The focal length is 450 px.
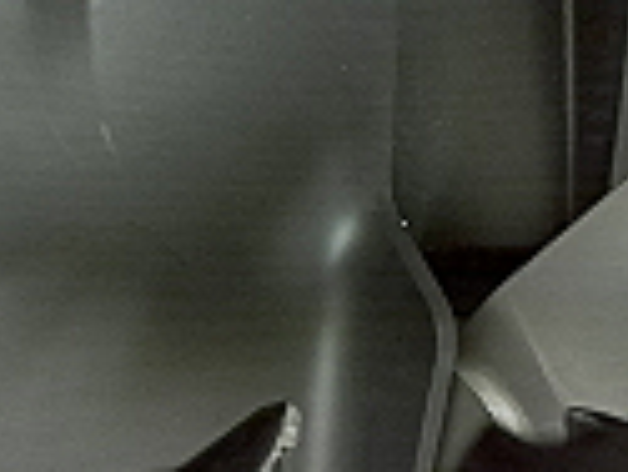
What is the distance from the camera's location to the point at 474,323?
0.611 ft

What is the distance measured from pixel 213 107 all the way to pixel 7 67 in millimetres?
59

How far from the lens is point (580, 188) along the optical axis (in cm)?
30.9

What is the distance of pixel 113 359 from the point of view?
0.158 meters

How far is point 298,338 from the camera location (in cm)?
19.0

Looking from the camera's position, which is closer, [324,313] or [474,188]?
[324,313]

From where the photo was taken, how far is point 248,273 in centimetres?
17.8

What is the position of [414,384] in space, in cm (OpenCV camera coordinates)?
(4.2, 6.1, 18.3)

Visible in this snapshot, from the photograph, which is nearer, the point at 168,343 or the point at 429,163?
the point at 168,343

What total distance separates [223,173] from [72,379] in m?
0.086

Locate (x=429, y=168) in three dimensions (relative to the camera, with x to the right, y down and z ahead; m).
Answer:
(0.066, -0.039, 0.256)

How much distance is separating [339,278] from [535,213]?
0.180 m

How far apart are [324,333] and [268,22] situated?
12.5 cm

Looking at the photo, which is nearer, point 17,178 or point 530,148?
point 17,178

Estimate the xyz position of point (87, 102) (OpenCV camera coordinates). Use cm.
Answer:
(-7.0, -4.1, 14.5)

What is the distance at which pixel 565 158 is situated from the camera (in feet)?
1.019

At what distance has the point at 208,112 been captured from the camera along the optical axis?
0.162m

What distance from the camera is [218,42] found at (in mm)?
160

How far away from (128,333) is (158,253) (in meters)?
0.030

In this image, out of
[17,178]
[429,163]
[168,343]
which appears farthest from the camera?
[429,163]

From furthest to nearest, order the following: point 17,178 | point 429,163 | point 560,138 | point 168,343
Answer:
point 560,138 → point 429,163 → point 168,343 → point 17,178

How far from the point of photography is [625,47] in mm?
283

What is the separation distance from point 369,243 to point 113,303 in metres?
0.102
